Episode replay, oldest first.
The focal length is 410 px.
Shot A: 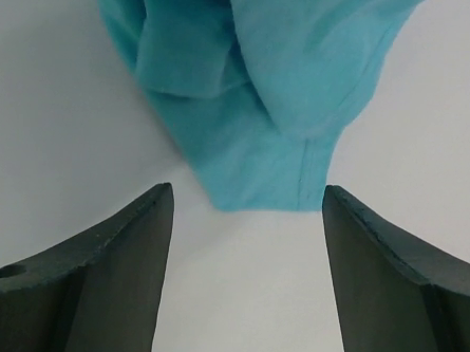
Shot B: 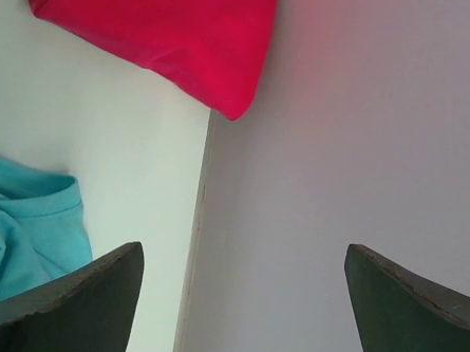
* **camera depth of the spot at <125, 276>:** 11.9 cm.
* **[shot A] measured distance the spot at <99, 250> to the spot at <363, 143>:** 23.5 cm.
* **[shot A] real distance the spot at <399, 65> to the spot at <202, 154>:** 18.8 cm.
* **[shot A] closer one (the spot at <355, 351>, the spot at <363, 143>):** The spot at <355, 351>.
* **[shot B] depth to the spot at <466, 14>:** 28.5 cm.
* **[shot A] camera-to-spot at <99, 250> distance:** 8.6 cm.
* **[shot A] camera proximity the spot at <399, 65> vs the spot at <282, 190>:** The spot at <282, 190>.
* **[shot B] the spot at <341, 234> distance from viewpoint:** 34.5 cm.
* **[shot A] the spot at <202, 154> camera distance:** 18.7 cm.
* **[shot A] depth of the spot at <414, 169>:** 33.3 cm.
